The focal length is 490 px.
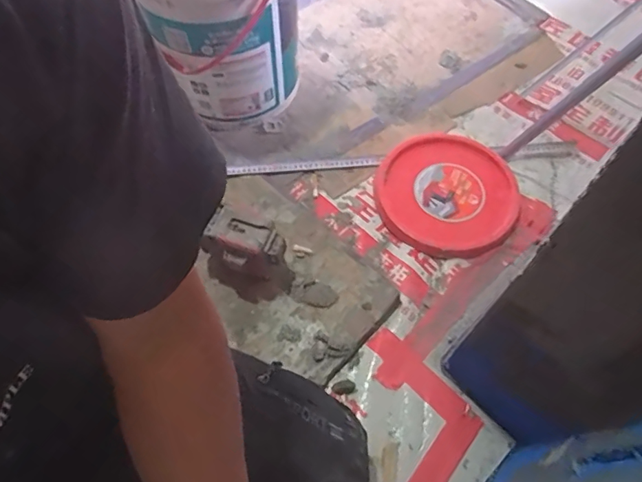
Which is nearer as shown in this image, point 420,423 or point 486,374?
point 486,374

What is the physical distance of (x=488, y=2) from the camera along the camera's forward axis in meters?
1.28

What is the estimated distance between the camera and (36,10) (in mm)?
175

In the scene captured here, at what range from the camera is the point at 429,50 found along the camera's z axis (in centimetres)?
122.0

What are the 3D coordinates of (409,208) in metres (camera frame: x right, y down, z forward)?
(0.167, -0.062, 0.932)

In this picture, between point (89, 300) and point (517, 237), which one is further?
point (517, 237)

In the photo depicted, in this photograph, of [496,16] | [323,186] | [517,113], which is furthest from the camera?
[496,16]

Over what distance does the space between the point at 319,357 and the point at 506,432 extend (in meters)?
0.31

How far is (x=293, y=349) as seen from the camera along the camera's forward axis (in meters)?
0.81

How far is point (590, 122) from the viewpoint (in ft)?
3.48

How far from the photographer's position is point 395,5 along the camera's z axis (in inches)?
50.80

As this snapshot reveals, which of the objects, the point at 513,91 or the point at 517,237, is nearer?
the point at 517,237

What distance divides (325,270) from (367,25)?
2.396 ft

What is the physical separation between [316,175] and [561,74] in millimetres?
630

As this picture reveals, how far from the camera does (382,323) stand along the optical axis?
81.0 centimetres

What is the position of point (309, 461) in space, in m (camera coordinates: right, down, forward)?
(-0.014, 0.252, 0.556)

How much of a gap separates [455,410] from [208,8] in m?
0.73

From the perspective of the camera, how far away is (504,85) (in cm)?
114.6

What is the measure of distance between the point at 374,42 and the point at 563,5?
1.926 ft

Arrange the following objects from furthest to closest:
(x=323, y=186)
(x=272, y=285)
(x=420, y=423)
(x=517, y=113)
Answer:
1. (x=517, y=113)
2. (x=323, y=186)
3. (x=272, y=285)
4. (x=420, y=423)

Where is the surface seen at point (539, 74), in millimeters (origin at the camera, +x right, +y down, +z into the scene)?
(508, -388, 1146)

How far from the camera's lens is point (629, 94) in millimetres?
1117

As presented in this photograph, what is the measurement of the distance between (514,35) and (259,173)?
0.75 metres
